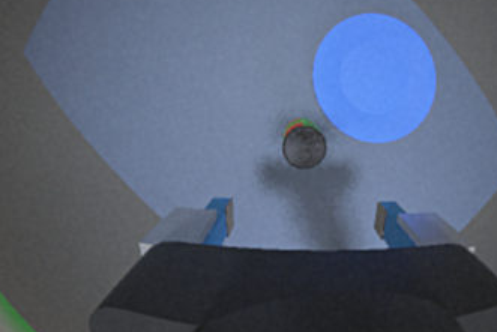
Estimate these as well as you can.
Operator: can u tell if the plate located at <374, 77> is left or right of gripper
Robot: For the plate located at <374, 77>, it's right.
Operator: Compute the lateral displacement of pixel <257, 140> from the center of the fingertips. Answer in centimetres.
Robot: Estimate: 7.4 centimetres left.
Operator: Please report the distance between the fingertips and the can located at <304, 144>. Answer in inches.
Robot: 9.4 inches in a straight line.
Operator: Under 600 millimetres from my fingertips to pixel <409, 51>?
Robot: Yes.
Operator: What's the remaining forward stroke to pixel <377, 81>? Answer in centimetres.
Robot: 35.3 centimetres forward.
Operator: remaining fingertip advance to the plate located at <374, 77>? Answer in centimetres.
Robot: 35.2 centimetres ahead.
